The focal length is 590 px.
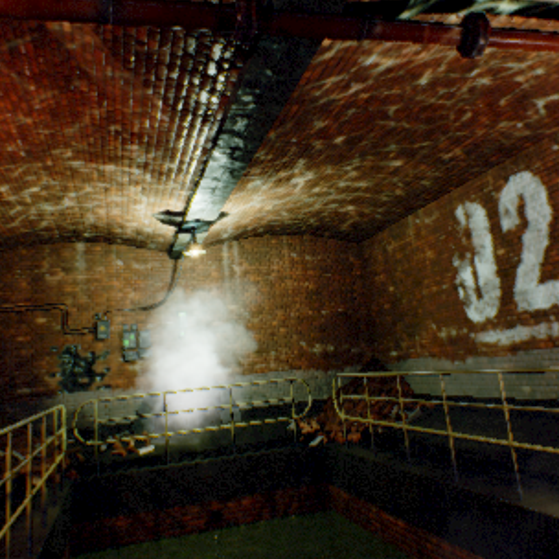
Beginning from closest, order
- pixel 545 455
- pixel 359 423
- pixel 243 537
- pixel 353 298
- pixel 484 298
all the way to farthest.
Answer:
pixel 545 455 < pixel 484 298 < pixel 243 537 < pixel 359 423 < pixel 353 298

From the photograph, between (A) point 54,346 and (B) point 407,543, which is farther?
(A) point 54,346

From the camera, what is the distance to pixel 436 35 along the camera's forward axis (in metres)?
4.80

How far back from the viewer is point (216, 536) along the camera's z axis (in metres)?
11.3

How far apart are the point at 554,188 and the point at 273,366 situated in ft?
26.3

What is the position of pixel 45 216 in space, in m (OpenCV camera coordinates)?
(-4.46, -1.26, 11.23)

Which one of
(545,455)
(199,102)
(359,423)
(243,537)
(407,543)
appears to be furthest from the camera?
(359,423)

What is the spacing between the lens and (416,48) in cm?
603

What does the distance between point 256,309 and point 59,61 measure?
9331 millimetres

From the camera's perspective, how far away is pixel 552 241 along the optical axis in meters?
8.54

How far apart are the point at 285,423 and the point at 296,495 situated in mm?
2123

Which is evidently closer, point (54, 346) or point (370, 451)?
point (370, 451)

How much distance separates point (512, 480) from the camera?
284 inches

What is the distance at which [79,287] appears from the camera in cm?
1352

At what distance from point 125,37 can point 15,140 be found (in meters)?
3.12

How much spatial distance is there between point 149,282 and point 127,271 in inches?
22.4

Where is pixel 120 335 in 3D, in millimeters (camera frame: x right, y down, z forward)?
(-3589, 1187, 13591)

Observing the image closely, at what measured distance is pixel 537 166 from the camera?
8.67 m

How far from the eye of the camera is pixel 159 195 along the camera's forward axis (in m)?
9.88

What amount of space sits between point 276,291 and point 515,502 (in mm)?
9016

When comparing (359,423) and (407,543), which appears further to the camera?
(359,423)

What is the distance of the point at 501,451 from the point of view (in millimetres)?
8425

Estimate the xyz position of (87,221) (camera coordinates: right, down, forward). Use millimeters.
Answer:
(-3866, -1225, 11865)
